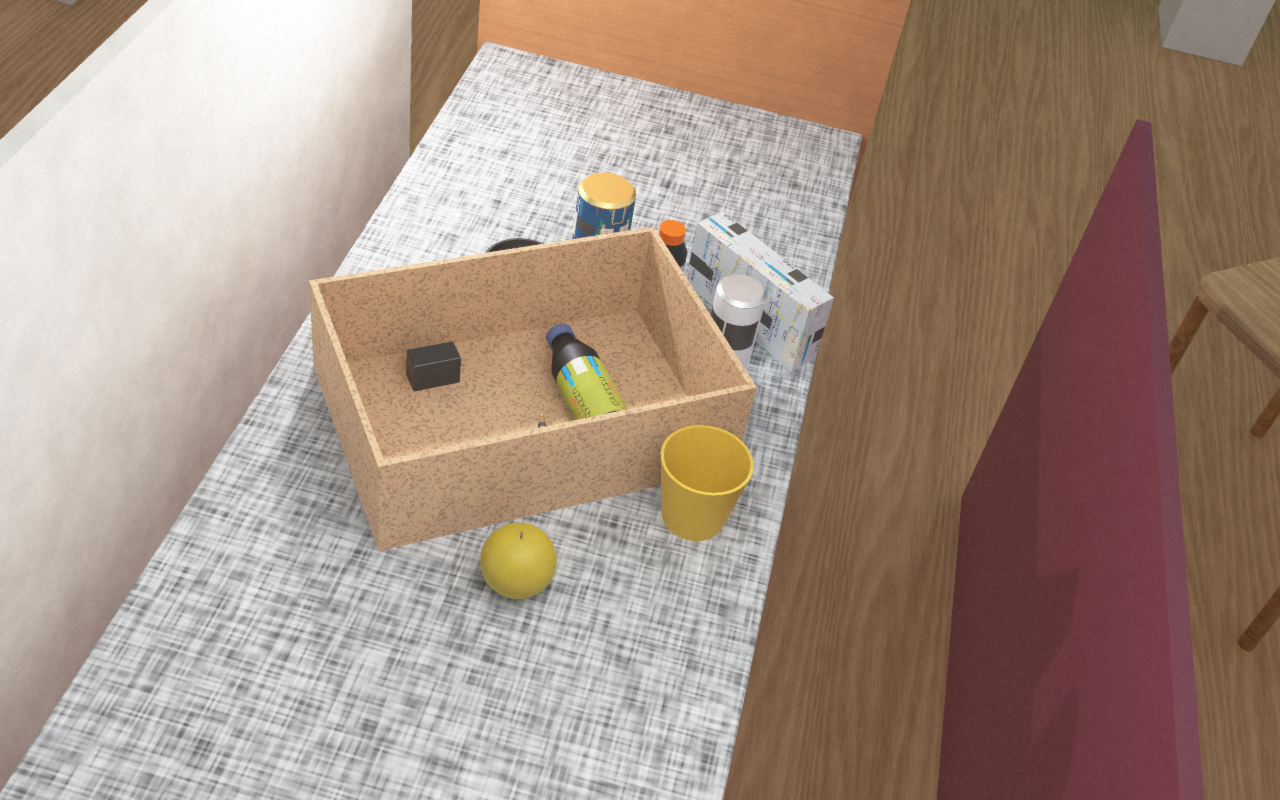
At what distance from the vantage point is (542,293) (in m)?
1.488

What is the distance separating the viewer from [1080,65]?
350.9cm

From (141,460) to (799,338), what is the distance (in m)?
0.725

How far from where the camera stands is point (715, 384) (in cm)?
140.6

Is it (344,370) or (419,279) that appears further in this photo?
(419,279)

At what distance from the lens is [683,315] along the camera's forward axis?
1448 mm

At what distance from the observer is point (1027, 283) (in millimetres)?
2821

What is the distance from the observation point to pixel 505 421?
1.416m

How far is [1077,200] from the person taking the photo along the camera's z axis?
10.056ft

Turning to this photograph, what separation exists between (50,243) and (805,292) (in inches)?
30.05

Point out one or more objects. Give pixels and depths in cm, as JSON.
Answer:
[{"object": "box", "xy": [784, 285], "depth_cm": 149.2}, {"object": "bottle", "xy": [581, 375], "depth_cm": 140.6}]

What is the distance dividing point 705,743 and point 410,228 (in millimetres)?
750

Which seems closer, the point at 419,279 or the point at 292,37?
the point at 419,279

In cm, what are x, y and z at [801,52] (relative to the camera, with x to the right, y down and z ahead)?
(22.0, -47.3, 183.9)

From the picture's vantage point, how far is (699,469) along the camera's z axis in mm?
1363

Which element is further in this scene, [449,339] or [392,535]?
[449,339]

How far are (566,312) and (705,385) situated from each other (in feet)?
0.649

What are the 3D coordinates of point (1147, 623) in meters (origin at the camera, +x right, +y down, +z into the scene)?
(0.472, 0.208, 1.257)
